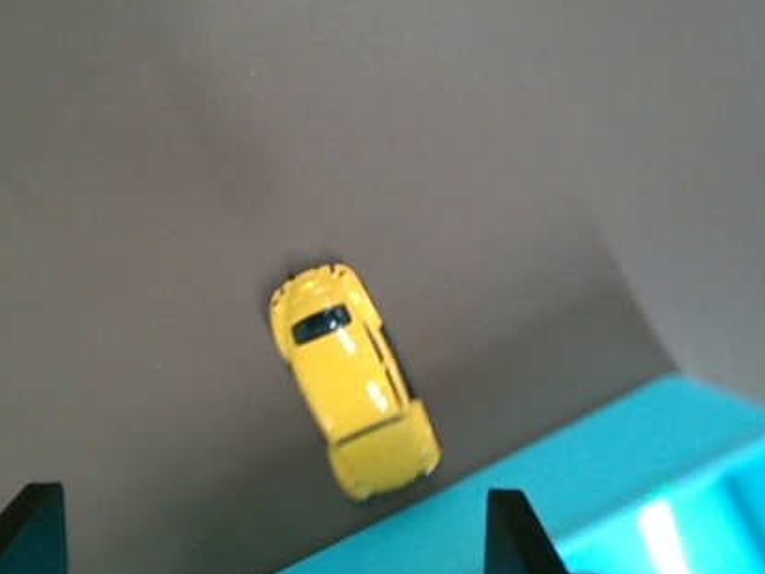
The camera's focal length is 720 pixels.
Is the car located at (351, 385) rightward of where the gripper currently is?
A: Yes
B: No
A
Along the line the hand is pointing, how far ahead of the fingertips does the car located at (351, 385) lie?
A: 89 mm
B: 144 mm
B
